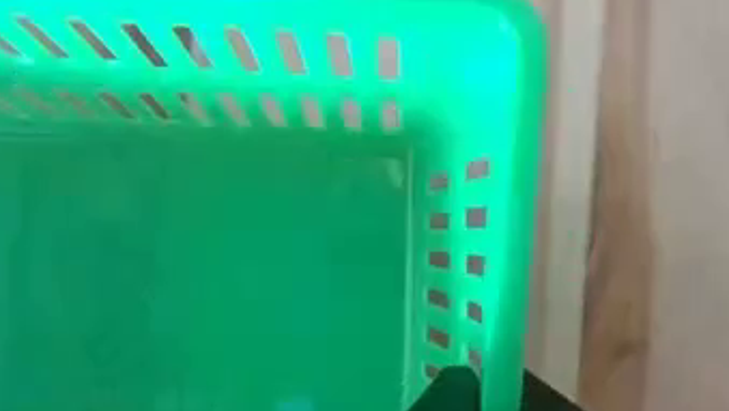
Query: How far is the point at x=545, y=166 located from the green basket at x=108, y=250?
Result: approximately 9.2 cm
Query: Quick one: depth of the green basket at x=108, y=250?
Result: approximately 14.7 cm
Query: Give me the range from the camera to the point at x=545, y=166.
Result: approximately 14.9 cm
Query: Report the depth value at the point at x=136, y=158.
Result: approximately 14.8 cm
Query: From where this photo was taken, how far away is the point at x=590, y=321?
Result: approximately 14.6 cm
